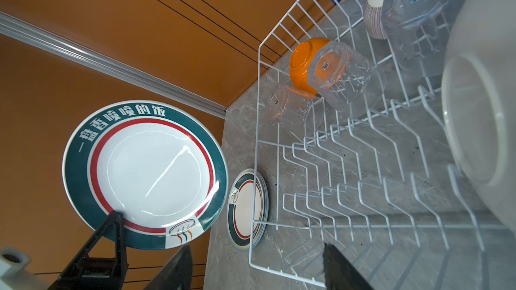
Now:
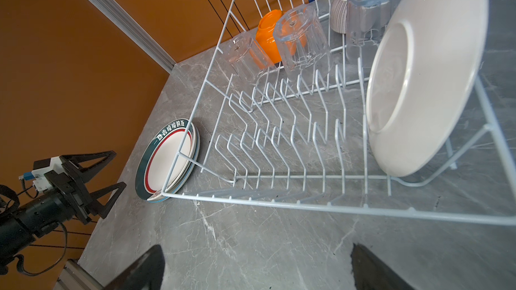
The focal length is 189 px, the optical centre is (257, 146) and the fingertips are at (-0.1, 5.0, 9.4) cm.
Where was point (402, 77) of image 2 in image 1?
[493, 121]
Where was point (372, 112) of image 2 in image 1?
[462, 151]
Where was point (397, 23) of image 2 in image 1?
[460, 57]
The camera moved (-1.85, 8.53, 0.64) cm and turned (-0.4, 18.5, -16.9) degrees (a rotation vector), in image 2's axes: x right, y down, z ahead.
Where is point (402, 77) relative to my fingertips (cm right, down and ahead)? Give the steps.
Match in image 1: (493, 121)
Lens distortion: small
Corrected for the turn = (493, 121) rotated by (0.4, -18.5, 16.9) degrees = (377, 171)
Shift in y = 171 - 77 = 94 px
Pixels from centre = 171 - 146 = 25 px
Depth = (focal length * move down - pixels from centre * move ahead) / shift = (189 * 8.53 - 25 * 0.64) / 94 = (1612.17 - 16) / 94 = 1596.17 / 94 = 17.0 cm
Right of the camera ~ 13.1 cm
Down from the camera ~ -5.8 cm
Offset = (right, down, depth) - fingertips = (13.1, -5.8, 17.0) - (-0.1, 5.0, 9.4) = (13.2, -10.8, 7.6) cm
If I closed now, would that point be between the fingertips? no
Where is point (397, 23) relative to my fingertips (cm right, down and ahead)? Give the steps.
Match in image 1: (460, 57)
Lens distortion: small
Corrected for the turn = (460, 57) rotated by (0.4, -18.5, 16.9) degrees = (372, 117)
Shift in y = 117 - 23 = 94 px
Pixels from centre = 117 - 146 = -29 px
Depth = (focal length * move down - pixels from centre * move ahead) / shift = (189 * 8.53 - (-29) * 0.64) / 94 = (1612.17 - (-18.56)) / 94 = 1630.73 / 94 = 17.3 cm
Right of the camera ~ 12.9 cm
Down from the camera ~ -10.6 cm
Offset = (right, down, depth) - fingertips = (12.9, -10.6, 17.3) - (-0.1, 5.0, 9.4) = (13.0, -15.6, 7.9) cm
If I closed now, would that point be between the fingertips? no
